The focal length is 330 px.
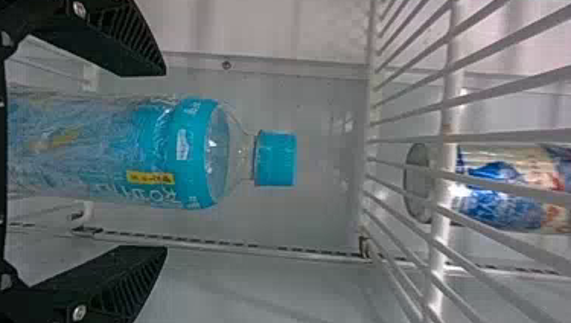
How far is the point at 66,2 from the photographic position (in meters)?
0.110

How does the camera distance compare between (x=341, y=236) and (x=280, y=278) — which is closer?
(x=280, y=278)

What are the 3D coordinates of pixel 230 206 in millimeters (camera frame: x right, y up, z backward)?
(-58, -47, -349)

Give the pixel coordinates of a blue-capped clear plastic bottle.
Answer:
[146,153]

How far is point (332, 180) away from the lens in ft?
1.128

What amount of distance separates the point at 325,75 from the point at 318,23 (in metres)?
0.051

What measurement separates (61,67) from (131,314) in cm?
27.3

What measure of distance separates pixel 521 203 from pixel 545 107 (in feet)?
0.759

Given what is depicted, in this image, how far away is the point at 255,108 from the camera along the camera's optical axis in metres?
0.344

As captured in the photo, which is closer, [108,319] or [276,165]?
[108,319]

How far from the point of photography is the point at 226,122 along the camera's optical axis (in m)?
0.178

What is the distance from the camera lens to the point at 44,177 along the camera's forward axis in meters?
0.172

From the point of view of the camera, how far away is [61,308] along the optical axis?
10.2 centimetres

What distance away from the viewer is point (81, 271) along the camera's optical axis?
0.128 meters

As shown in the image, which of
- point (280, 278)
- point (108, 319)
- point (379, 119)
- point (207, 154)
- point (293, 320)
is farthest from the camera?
point (379, 119)

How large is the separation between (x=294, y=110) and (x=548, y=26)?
0.253 meters

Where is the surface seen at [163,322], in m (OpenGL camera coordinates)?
(-0.069, -0.091, -0.187)

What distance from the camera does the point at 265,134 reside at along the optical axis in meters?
0.190
